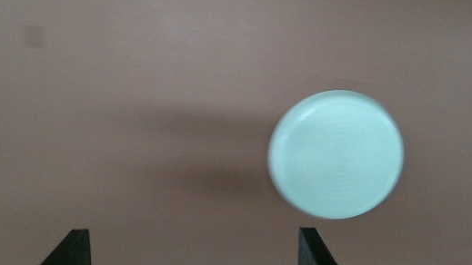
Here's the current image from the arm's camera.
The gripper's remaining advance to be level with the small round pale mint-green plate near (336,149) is 29 cm.
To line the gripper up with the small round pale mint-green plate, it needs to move 16 cm to the right.
